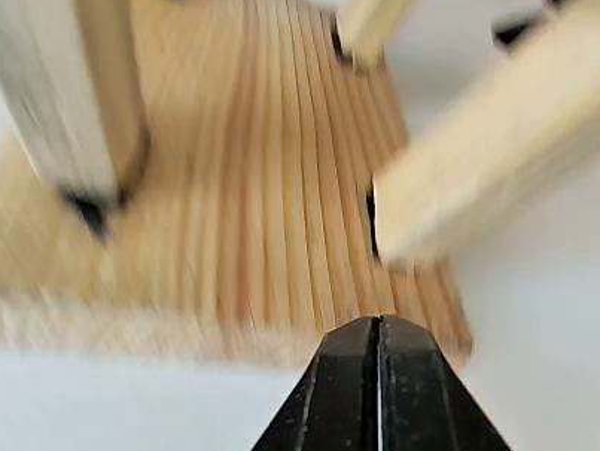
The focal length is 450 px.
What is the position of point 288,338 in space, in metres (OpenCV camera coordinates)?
(-0.004, 0.032, 0.127)

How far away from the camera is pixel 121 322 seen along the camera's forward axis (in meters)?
0.120

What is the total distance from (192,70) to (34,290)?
119 millimetres

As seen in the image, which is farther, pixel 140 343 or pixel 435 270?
pixel 435 270

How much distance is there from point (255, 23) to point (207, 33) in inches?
1.36

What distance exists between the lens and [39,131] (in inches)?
4.56

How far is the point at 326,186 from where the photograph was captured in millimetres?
173

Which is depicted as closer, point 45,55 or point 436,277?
point 45,55

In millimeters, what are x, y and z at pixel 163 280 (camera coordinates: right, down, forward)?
(-35, 15, 124)

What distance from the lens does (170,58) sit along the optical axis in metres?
0.207

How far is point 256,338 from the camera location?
0.127 meters

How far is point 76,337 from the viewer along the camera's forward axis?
0.396 feet

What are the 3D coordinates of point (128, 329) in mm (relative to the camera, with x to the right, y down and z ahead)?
(-44, 27, 121)

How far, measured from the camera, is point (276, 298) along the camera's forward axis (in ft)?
0.426

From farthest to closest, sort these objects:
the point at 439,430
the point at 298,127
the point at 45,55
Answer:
the point at 298,127 > the point at 45,55 > the point at 439,430

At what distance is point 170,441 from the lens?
0.370ft

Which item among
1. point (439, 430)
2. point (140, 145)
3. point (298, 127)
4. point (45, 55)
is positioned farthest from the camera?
point (298, 127)

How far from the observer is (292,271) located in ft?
0.440

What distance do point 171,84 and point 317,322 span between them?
0.376ft

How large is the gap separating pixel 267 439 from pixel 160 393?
0.225 feet

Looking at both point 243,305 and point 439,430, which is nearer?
point 439,430

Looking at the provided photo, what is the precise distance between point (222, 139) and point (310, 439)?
0.434ft
